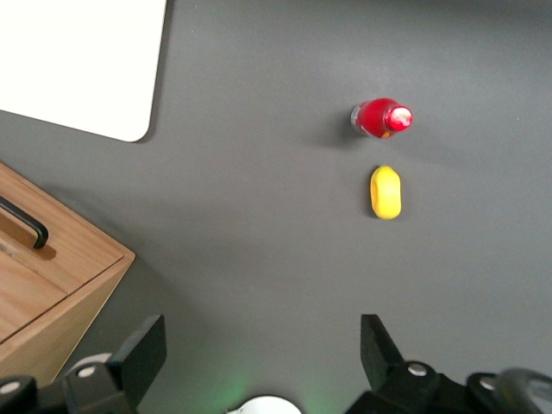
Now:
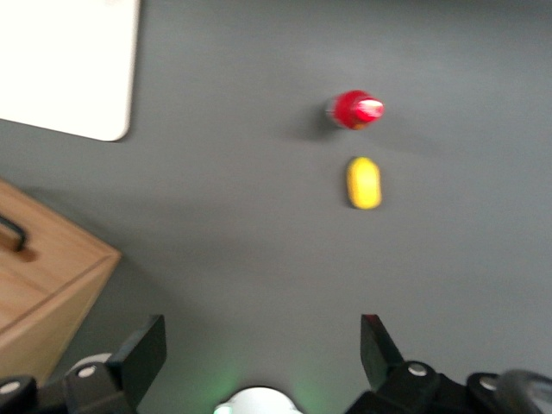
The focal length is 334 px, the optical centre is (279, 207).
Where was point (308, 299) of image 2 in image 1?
[323, 308]
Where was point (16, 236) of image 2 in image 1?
[36, 234]
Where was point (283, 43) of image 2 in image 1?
[309, 49]
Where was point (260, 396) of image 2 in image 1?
[268, 405]
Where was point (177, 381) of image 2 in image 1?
[186, 387]
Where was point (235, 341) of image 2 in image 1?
[247, 349]
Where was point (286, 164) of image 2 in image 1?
[307, 170]
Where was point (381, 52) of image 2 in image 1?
[408, 61]
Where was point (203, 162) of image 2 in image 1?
[223, 166]
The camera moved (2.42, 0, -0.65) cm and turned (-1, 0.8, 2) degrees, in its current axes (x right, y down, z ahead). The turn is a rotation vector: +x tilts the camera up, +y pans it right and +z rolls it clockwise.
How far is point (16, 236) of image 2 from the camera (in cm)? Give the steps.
Match in image 1: (36, 234)
Lens distortion: small
Without the rotation = (36, 234) rotated by (1, -0.8, -2) degrees = (30, 237)
Parallax in x = 30 − 16 = 14 px
Pixels from centre = 30 − 279 = -249 px
Depth = (focal length × move right − pixels from centre × move ahead) / parallax = (334 × 2.42 − (-249) × (-0.65)) / 14 = (808.28 − 161.85) / 14 = 646.43 / 14 = 46.2 cm
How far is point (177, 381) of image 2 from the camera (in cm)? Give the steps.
Match in image 1: (186, 387)
Lens distortion: small
Without the rotation = (186, 387) rotated by (1, -0.8, -2) degrees = (188, 383)
Parallax in x = 188 − 177 = 11 px
Pixels from centre = 188 − 279 = -91 px
Depth = (focal length × move right − pixels from centre × move ahead) / parallax = (334 × 2.42 − (-91) × (-0.65)) / 11 = (808.28 − 59.15) / 11 = 749.13 / 11 = 68.1 cm
